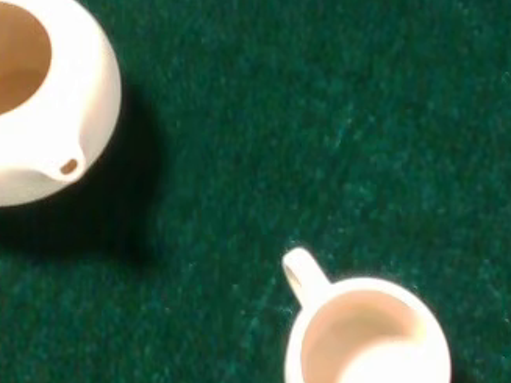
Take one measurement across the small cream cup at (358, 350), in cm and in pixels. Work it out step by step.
Real size ≈ 5.6 cm
Endpoints: (286, 351), (448, 349)
Size in the image = √((448 − 286)² + (351 − 349)²) = 162 px
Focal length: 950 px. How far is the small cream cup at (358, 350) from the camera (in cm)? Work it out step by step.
Distance from the camera = focal length × real size ÷ size in the image = 950 × 5.6 ÷ 162 = 32.8 cm
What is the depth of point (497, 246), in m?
0.39
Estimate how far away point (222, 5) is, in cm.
42.5
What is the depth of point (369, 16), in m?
0.43
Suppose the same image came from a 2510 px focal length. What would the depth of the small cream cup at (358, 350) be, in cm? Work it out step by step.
Distance from the camera = focal length × real size ÷ size in the image = 2510 × 5.6 ÷ 162 = 86.8 cm
